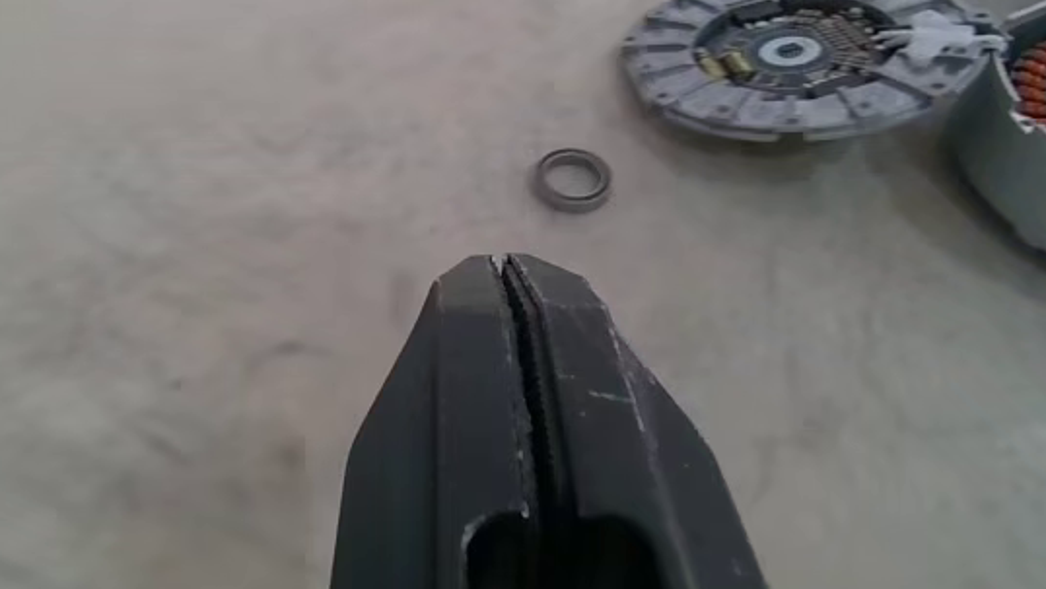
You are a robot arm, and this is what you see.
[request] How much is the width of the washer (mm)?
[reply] 19 mm
